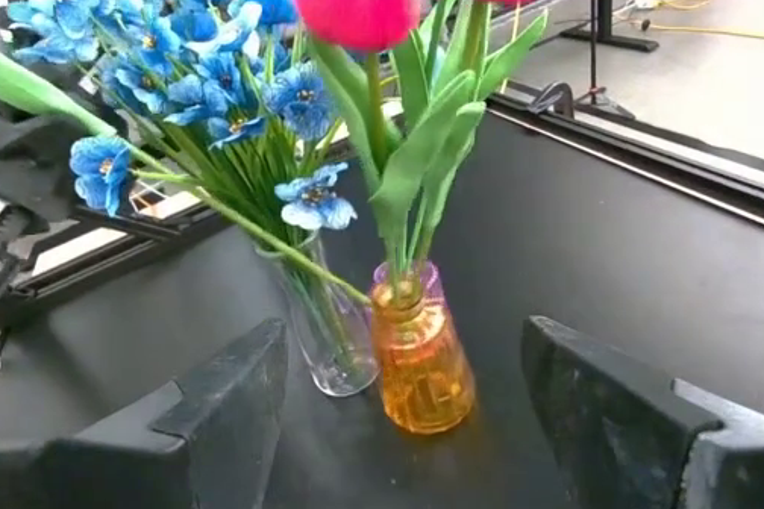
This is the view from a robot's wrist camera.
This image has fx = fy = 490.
How much more must the gripper move forward for its fingers to be level with the green leaf at (502, 62)? Reply in plain English. -> For the fingertips to be even with the green leaf at (502, 62), the arm must advance 5.8 inches.
Where do I need to move, side to side and up and down, to be pointing at the green leaf at (502, 62)? Reply in plain English. -> Along its own axes, the gripper should go toward the green leaf at (502, 62) by 2.0 inches to the right and 2.3 inches up.
left shift needed to align gripper with the amber vase at (425, 368)? Return a boolean. -> false
